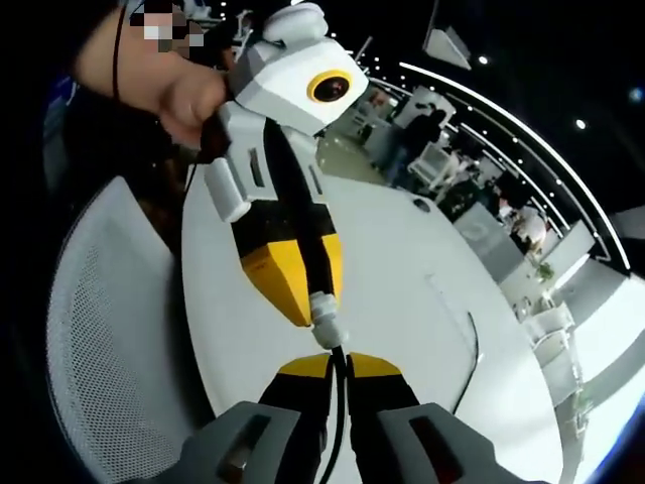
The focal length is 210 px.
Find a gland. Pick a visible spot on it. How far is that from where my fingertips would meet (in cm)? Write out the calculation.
Where the fingertips would meet: pixel (339, 348), depth ≈ 12.5 cm
Gland: pixel (328, 317), depth ≈ 11.2 cm
Forward = object depth - fingertip depth = 11.2 - 12.5 = -1.3 cm
Right of the fingertips ≈ -0.7 cm
Down from the fingertips ≈ -2.6 cm
Straight-line distance = √(forward² + right² + down²) = √((-1.3)² + (-0.7)² + (-2.6)²) = 3.0 cm
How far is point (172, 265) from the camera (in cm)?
28.5
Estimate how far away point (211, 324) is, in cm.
25.1
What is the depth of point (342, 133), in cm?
407.6
